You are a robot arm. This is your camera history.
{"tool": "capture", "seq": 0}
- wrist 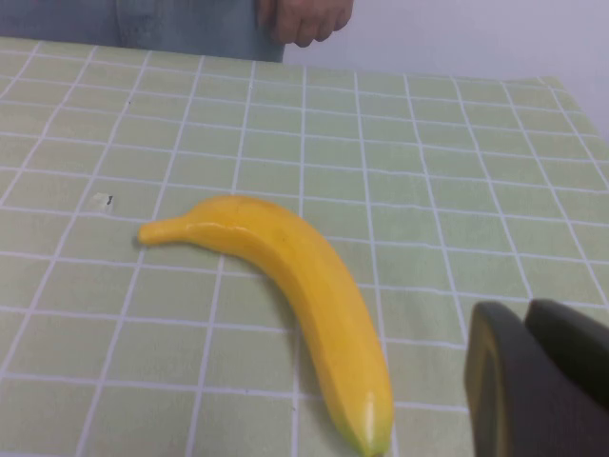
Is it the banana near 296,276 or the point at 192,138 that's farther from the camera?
The point at 192,138.
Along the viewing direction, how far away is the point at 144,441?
About 272 mm.
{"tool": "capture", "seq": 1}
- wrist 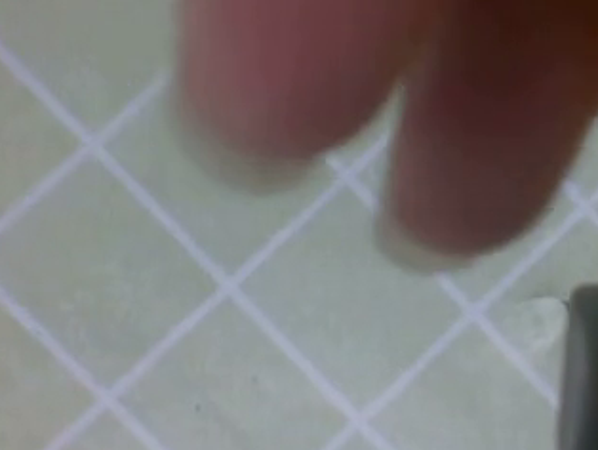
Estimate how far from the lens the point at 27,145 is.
About 307 mm.
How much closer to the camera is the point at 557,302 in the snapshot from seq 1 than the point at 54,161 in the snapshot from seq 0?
96 mm.
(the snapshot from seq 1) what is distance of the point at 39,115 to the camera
About 308 mm.
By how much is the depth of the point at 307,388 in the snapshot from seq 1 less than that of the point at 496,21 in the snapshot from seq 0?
359 mm.
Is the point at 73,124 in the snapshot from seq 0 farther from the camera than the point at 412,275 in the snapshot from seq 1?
Yes.
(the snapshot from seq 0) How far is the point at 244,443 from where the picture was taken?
About 276 mm.
